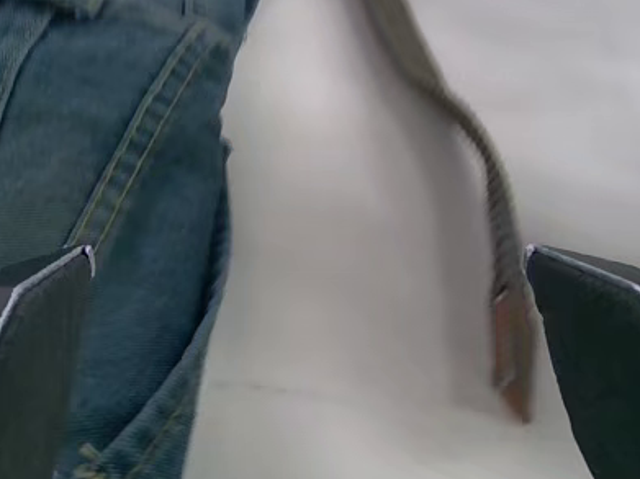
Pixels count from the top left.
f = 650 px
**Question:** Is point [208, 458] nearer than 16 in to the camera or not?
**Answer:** Yes

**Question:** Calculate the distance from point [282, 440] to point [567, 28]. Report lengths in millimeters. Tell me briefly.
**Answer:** Going straight from point [282, 440] to point [567, 28] covers 264 mm.

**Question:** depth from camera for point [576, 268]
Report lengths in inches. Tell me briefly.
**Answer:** The z-distance from the camera to point [576, 268] is 3.6 in.

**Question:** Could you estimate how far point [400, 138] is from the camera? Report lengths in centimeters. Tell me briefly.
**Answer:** Along the camera's viewing axis, point [400, 138] is 26.2 cm out.

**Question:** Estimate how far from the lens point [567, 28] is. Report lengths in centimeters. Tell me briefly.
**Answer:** The camera sees point [567, 28] at a depth of 33.7 cm.

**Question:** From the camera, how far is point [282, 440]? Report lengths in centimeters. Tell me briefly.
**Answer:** The estimated depth of point [282, 440] from the camera is 17.7 cm.

